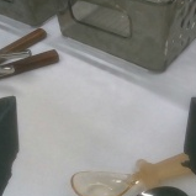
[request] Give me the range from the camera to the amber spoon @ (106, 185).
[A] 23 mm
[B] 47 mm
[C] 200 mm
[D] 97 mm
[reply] C
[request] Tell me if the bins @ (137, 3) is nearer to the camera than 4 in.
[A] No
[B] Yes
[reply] A
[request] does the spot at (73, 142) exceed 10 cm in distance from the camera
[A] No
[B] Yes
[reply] B
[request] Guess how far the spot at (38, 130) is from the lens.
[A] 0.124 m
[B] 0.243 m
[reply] B
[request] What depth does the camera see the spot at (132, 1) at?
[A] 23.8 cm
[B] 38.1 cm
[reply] A
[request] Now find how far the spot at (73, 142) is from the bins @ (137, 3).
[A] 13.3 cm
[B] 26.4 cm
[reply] A
